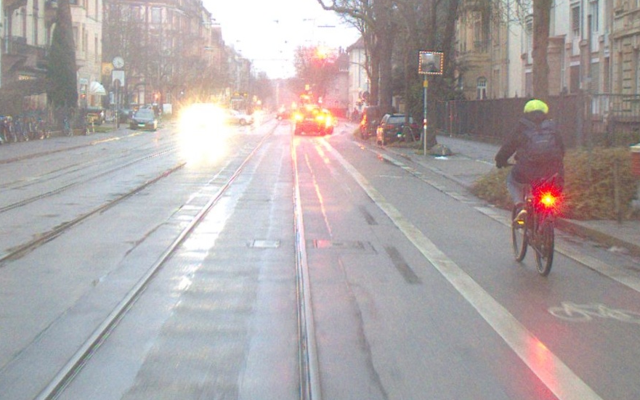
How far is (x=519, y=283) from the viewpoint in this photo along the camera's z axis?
11003mm

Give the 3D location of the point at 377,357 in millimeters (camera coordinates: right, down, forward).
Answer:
(366, 947, 7500)

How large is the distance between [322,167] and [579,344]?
23492 mm

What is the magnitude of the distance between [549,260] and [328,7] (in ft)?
171

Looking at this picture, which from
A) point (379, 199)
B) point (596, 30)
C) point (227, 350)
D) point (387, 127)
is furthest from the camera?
point (596, 30)

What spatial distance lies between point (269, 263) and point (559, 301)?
312cm

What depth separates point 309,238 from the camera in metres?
14.3

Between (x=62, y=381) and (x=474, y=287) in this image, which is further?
(x=474, y=287)

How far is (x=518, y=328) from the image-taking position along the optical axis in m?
8.69

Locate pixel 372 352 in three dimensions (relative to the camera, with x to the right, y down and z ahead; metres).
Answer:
(0.34, 0.94, 7.66)

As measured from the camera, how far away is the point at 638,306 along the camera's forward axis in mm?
9967

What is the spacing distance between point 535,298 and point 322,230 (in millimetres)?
5654

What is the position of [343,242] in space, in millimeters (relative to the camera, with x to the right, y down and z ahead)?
(279, 475, 13936)

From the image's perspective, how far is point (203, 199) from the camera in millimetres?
19791

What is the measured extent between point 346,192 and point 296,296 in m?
12.7

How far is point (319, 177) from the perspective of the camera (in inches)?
1060

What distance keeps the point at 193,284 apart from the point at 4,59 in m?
61.6

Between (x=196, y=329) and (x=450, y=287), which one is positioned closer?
(x=196, y=329)

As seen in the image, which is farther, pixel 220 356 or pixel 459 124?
pixel 459 124

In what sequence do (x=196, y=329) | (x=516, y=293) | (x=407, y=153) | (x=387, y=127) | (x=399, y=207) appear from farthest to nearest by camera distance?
1. (x=387, y=127)
2. (x=407, y=153)
3. (x=399, y=207)
4. (x=516, y=293)
5. (x=196, y=329)

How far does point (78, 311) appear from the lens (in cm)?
908

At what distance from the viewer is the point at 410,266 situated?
1214 centimetres

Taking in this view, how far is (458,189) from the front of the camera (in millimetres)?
25096
